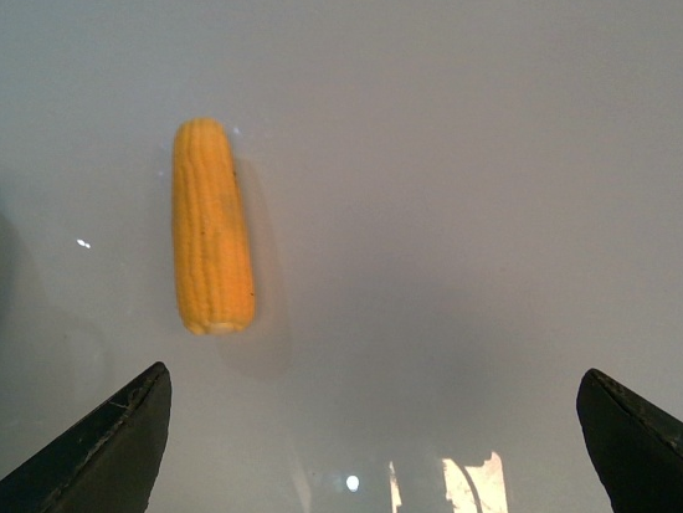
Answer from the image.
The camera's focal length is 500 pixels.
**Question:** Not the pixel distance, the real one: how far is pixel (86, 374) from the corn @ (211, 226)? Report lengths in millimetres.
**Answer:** 153 mm.

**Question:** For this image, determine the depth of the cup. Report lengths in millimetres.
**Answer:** I can't spot any cup.

